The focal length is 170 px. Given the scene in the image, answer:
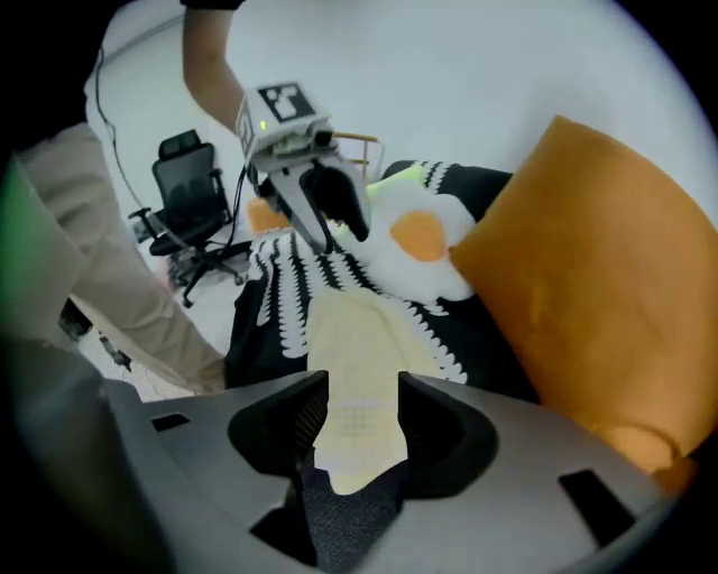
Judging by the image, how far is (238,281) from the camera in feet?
3.750

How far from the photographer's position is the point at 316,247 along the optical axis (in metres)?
0.162

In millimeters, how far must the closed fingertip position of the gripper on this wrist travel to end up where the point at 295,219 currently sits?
145

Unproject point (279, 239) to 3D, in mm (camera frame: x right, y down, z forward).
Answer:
(-284, -178, 559)

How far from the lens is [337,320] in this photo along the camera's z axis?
0.298m

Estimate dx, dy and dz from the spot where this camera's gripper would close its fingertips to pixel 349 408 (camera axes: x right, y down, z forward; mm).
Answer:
(-6, 96, 81)

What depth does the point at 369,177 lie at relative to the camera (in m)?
0.932

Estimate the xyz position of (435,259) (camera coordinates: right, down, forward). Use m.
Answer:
(0.174, -0.069, 0.370)

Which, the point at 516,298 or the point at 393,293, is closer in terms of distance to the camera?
the point at 516,298

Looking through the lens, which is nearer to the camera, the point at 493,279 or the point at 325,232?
the point at 325,232

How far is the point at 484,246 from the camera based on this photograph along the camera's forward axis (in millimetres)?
262

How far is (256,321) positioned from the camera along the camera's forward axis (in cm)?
29.5

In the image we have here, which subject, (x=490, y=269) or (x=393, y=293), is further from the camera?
(x=393, y=293)

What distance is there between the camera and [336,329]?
0.936 feet

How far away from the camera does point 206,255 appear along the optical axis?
104.1cm

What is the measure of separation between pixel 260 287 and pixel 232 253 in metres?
1.503

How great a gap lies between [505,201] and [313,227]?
0.322 m

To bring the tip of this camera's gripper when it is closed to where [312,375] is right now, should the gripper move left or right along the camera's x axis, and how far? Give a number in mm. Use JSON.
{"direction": "left", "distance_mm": 21}

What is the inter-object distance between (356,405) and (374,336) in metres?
0.111

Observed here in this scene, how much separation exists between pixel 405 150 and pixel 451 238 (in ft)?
1.939

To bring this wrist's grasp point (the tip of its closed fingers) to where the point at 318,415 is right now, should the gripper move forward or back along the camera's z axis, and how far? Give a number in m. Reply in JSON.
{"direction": "back", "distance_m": 0.024}

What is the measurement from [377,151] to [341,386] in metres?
1.110

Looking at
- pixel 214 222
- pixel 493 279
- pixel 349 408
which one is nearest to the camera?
pixel 349 408

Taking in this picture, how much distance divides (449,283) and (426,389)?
321mm

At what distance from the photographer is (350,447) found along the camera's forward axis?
0.503 ft

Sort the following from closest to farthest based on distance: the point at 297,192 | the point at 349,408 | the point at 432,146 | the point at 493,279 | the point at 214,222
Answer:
1. the point at 297,192
2. the point at 349,408
3. the point at 493,279
4. the point at 432,146
5. the point at 214,222

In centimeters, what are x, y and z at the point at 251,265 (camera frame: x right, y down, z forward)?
(-31.6, -7.1, 44.7)
